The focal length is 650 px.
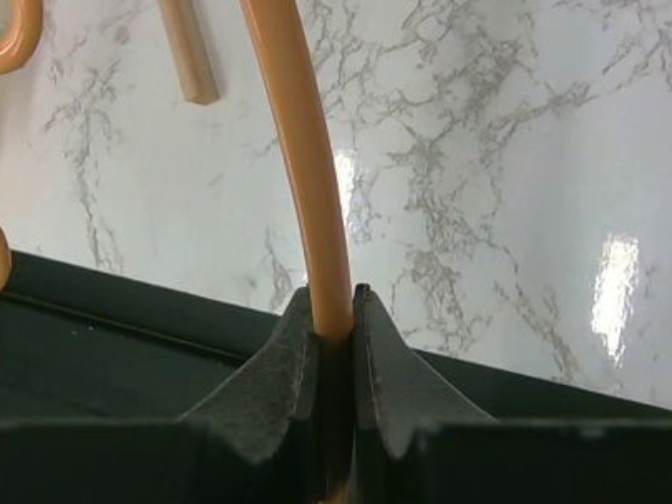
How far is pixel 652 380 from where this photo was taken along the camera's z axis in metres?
0.35

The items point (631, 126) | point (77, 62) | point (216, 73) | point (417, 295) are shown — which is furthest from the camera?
point (77, 62)

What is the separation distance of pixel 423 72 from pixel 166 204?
0.642 feet

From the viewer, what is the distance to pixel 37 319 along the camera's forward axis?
0.49 m

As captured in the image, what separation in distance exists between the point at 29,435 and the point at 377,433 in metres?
0.04

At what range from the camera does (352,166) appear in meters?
0.40

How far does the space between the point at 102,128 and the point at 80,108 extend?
0.080 ft

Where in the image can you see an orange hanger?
(287,96)

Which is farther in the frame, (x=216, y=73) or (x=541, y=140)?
(x=216, y=73)

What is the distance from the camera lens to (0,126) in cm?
49.3

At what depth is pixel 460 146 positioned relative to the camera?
0.38 metres

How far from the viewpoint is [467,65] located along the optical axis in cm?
37.3

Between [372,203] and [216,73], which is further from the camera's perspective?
[216,73]

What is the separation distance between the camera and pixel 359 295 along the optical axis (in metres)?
0.14

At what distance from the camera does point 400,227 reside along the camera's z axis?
1.286 feet

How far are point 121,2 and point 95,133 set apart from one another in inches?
3.74

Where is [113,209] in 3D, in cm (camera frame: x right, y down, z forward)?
(-15.8, -3.1, 46.2)

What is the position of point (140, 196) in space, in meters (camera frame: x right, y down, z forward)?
(-0.137, -0.039, 0.454)
